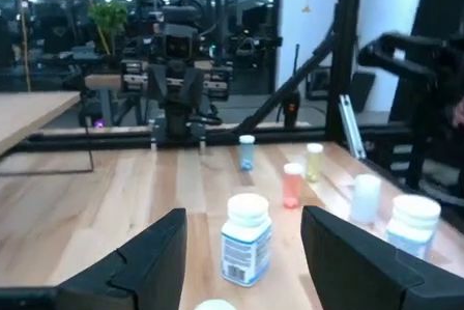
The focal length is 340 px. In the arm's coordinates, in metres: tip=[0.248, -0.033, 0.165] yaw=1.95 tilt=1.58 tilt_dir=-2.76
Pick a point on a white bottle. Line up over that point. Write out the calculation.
White bottle: at (245, 236)
Spot straight below the gripper: below the image
Error right in the image ~ 0.023 m
Error up in the image ~ 0.179 m
Image right, in the arm's axes = (cos(yaw), sin(yaw)) = (cos(1.95), sin(1.95)) = (-0.370, 0.929)
Image up, in the arm's axes = (-sin(yaw), cos(yaw)) = (-0.929, -0.370)
Move = error right * image right + error up * image up = 0.023 * (-0.370, 0.929) + 0.179 * (-0.929, -0.370) = (-0.175, -0.045) m
Goal = tip + move = (0.248, -0.033) + (-0.175, -0.045) = (0.073, -0.078) m
Distance to move = sqrt((-0.175)**2 + (-0.045)**2) = 0.181 m
Already lined up (within 0.02 m)? 0.181 >= 0.02, so no
